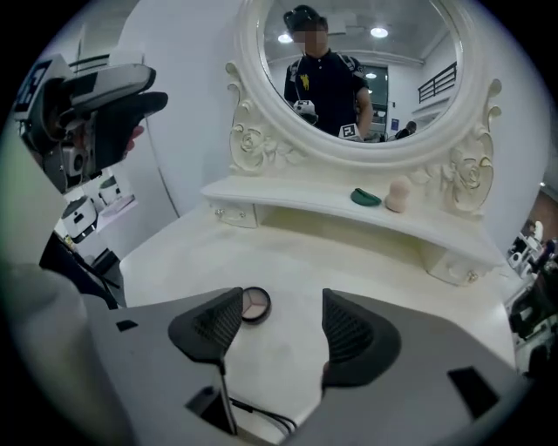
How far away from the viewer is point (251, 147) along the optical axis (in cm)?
29.3

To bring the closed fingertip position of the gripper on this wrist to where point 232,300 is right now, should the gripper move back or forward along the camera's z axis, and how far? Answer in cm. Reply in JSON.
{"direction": "back", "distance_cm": 3.2}

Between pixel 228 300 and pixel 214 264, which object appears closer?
pixel 228 300

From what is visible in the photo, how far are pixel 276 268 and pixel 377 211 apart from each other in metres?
0.194

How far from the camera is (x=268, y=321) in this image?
0.492ft

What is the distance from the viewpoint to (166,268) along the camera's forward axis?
0.218m

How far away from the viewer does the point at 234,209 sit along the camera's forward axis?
296mm

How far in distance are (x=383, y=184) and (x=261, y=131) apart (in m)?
0.301

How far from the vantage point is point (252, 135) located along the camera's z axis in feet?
0.919

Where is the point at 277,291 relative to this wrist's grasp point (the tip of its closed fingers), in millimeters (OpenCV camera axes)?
(-1, 48, 80)

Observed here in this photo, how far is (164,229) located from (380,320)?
51.4cm

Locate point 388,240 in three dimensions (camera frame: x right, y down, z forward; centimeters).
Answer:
(23.7, 3.5, 24.8)

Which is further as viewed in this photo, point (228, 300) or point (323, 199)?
point (323, 199)

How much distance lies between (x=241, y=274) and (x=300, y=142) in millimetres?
285

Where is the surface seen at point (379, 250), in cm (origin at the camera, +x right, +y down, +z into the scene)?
(19.8, 5.2, 23.1)

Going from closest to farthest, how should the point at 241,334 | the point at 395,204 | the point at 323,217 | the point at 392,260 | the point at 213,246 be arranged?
the point at 241,334, the point at 395,204, the point at 392,260, the point at 213,246, the point at 323,217

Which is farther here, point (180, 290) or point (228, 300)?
point (180, 290)

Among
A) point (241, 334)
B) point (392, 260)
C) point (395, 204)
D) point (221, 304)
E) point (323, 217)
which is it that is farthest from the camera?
point (323, 217)

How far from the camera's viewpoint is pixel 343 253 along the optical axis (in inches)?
9.26

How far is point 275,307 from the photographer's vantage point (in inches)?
6.57

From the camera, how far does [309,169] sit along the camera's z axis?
0.953 ft

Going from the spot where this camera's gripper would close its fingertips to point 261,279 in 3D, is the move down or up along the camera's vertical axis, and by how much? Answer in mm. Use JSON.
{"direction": "down", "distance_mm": 36}

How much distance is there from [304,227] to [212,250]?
0.215 metres

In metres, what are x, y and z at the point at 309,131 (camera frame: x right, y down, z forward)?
(0.055, -0.189, 0.229)

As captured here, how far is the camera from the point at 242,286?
195 millimetres

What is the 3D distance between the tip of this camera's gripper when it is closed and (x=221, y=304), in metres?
0.051

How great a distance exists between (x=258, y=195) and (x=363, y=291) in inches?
9.69
